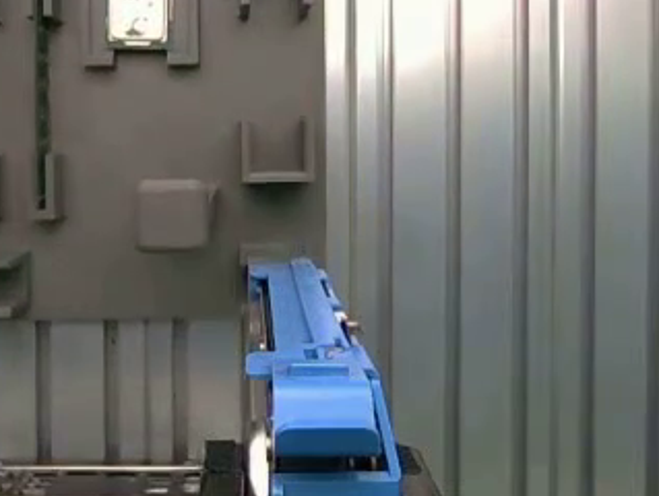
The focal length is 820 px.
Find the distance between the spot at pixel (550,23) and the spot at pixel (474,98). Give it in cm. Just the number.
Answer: 6.3
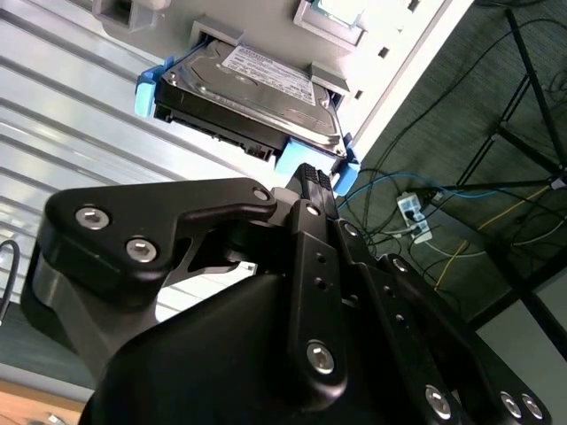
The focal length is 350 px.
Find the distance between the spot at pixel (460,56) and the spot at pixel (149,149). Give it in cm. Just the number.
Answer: 106.4
